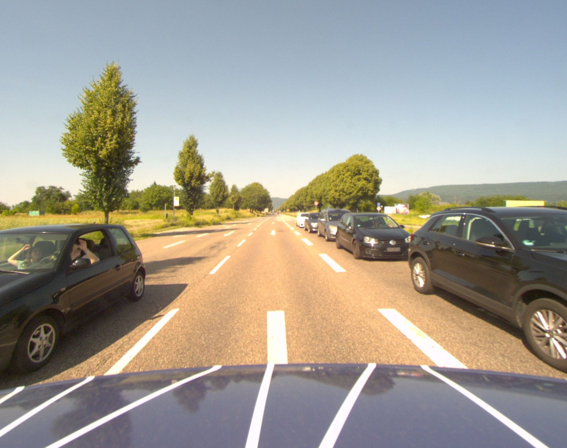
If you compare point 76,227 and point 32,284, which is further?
point 76,227

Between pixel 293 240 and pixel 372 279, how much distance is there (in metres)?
9.42

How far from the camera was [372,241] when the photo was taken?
901cm

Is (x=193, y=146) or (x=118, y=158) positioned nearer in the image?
(x=118, y=158)

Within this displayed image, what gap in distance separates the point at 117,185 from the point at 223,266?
13.1 m

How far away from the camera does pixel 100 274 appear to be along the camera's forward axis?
4.14 m

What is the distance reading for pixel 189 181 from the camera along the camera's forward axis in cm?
3672

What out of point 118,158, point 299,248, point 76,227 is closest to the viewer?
point 299,248

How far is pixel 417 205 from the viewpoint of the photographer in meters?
81.2

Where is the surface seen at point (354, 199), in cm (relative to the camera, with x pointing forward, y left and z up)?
(7627, -1787, 625)

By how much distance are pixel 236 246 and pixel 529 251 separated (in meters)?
11.4

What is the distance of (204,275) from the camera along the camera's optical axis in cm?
802

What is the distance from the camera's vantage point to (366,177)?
76.6 metres

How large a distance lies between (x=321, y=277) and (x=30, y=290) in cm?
576

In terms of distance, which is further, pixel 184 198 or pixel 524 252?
pixel 184 198

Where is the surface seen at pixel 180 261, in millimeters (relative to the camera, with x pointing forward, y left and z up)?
(10282, 3595, -1279)

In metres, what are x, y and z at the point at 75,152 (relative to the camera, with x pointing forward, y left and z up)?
(17.30, 12.46, 4.29)

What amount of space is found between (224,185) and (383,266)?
52.3m

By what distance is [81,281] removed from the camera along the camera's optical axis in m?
3.59

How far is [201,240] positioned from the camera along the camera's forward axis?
18.0 m

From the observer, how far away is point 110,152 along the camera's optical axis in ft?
55.8

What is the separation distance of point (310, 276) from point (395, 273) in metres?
2.22

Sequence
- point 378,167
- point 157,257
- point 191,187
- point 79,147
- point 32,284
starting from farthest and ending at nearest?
point 378,167
point 191,187
point 79,147
point 157,257
point 32,284
